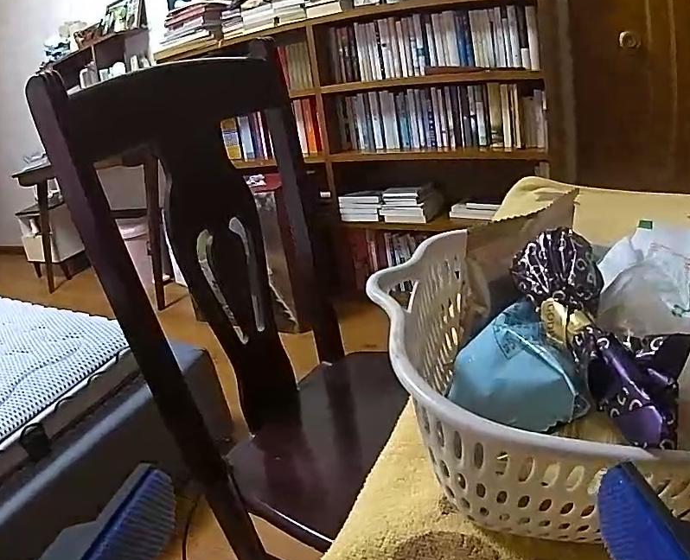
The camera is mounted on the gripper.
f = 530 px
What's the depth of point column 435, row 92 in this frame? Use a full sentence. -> Looking through the camera, point column 435, row 92 is about 170.1 centimetres away.
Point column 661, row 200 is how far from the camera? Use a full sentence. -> The estimated depth of point column 661, row 200 from the camera is 50.5 centimetres.
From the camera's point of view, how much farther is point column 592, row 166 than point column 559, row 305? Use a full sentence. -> Depth-wise, point column 592, row 166 exceeds point column 559, row 305 by 154.1 centimetres.
